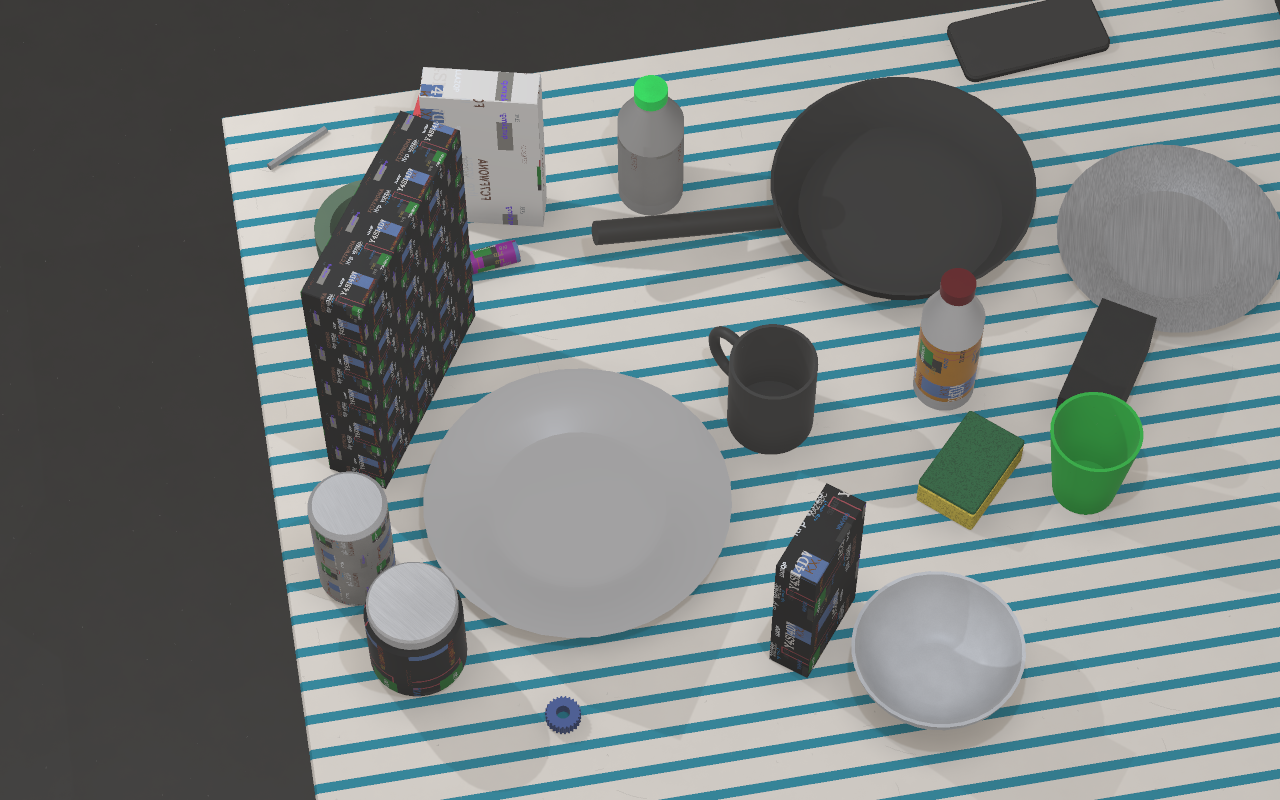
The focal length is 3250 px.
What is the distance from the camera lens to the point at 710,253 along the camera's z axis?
2941mm

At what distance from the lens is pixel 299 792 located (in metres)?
3.68

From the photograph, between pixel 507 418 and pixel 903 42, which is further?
pixel 903 42

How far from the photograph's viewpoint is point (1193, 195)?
2967 mm

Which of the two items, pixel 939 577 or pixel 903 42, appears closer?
pixel 939 577

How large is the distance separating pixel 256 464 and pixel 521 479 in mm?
1140

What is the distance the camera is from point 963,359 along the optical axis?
2.78 meters

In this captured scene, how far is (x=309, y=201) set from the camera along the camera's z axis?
9.747ft

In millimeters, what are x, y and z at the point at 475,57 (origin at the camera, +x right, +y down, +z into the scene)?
(-213, -444, 4211)

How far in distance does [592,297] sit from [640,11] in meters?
1.40

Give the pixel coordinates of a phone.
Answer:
(1027, 38)

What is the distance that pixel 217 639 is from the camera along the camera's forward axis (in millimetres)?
3776

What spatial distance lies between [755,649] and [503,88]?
0.53 meters

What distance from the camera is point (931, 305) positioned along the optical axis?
9.045 feet

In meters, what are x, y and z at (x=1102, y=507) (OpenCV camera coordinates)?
(0.398, 0.093, 2.793)

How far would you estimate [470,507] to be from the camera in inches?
110.04

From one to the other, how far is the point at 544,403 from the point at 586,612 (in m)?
0.21

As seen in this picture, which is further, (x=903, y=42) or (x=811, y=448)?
(x=903, y=42)
